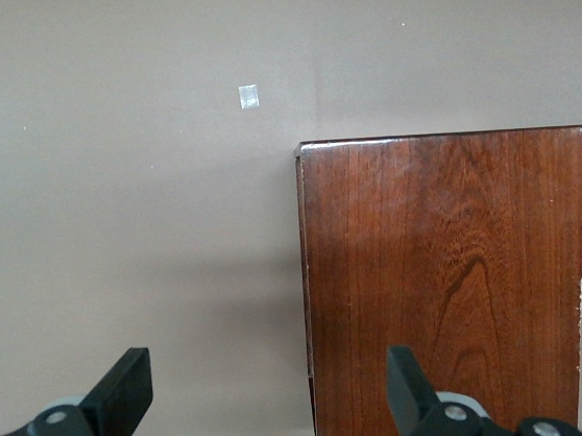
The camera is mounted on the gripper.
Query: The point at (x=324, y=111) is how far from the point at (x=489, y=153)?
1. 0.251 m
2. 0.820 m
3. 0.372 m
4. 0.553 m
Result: 1
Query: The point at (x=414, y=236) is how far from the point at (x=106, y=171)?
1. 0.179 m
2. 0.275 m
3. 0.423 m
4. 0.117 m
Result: 3
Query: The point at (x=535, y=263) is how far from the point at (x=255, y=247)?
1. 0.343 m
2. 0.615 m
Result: 1
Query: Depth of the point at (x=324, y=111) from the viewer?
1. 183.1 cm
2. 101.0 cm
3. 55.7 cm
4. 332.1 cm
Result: 3
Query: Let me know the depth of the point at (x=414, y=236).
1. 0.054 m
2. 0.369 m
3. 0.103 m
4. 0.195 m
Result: 2
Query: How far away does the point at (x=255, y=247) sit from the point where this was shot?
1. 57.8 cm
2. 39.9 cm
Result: 1
